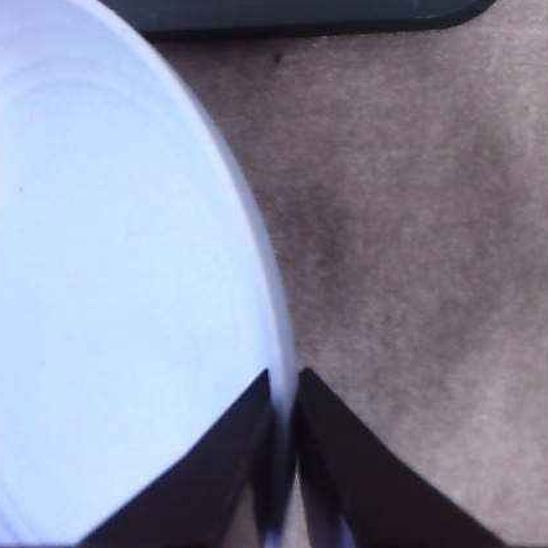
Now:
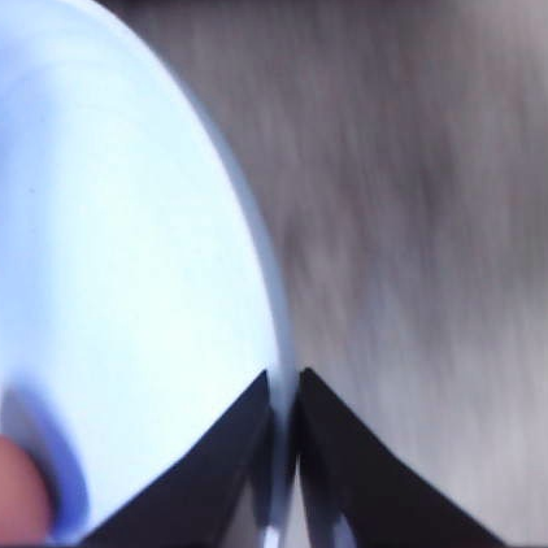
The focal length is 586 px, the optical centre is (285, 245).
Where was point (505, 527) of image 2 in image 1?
hidden
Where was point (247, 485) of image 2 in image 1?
on the gripper
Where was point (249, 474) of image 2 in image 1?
on the gripper
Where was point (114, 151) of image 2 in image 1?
[30, 148]
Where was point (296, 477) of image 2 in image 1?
on the gripper
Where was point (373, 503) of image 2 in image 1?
on the gripper
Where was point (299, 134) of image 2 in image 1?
hidden
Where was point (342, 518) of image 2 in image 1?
on the gripper
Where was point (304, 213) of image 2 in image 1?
hidden
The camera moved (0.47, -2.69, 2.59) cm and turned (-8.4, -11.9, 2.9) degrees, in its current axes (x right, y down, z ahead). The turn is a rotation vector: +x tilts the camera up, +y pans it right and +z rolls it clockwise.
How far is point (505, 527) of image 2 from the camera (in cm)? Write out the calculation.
Same point in image 1: hidden, so can't triangulate
Depth ~ 16.9 cm
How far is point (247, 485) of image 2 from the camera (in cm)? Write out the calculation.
Same point in image 1: it moves with the camera, so can't triangulate
Depth ~ 7.8 cm
